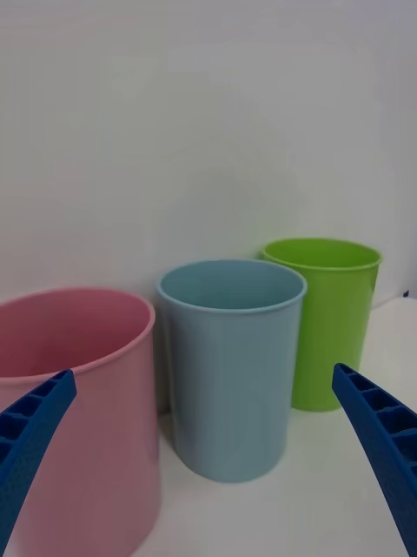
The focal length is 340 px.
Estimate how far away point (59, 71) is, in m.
0.315
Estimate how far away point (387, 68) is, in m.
0.587
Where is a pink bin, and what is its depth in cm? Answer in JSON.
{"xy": [78, 409], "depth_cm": 24.5}
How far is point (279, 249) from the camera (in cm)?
54.7
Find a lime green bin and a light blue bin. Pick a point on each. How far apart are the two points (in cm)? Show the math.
Lime green bin: pixel (326, 318), depth ≈ 44.3 cm
Light blue bin: pixel (229, 365), depth ≈ 33.6 cm
Difference across the image ≈ 13.7 cm
Depth difference = 44.3 − 33.6 = 10.7 cm
Distance = √(difference across the image² + depth difference²) = √(13.7² + 10.7²) = 17.4 cm
